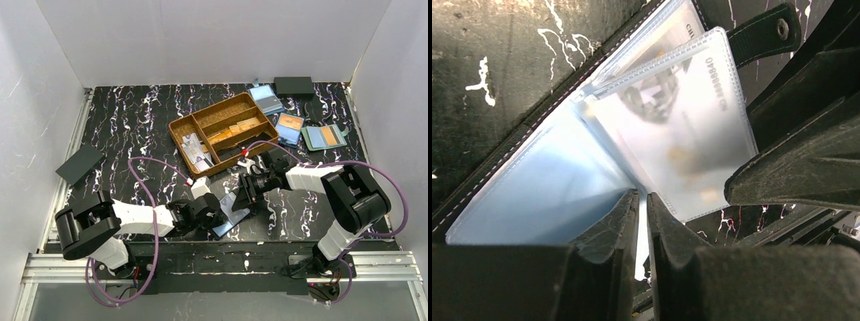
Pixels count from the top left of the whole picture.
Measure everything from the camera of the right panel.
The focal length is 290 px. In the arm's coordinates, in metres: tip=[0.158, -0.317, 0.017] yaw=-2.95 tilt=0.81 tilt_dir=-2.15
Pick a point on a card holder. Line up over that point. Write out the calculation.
Card holder: pixel (535, 187)
Where the gripper would land: (639, 196)
Gap right in the image ~ -0.051 m
Gap up in the image ~ 0.018 m
Image right, in the arm's axes = (cos(yaw), sin(yaw)) = (cos(-2.95), sin(-2.95)) = (-0.982, -0.190)
Image up, in the arm's axes = (-sin(yaw), cos(yaw)) = (0.190, -0.982)
Move = gap right * image right + gap up * image up = -0.051 * (-0.982, -0.190) + 0.018 * (0.190, -0.982) = (0.054, -0.008) m
New position = tip + move = (0.158, -0.317) + (0.054, -0.008) = (0.212, -0.325) m
Distance to move = sqrt(0.054**2 + (-0.008)**2) = 0.055 m
Lined up before the move (within 0.02 m)? 0.055 >= 0.02, so no
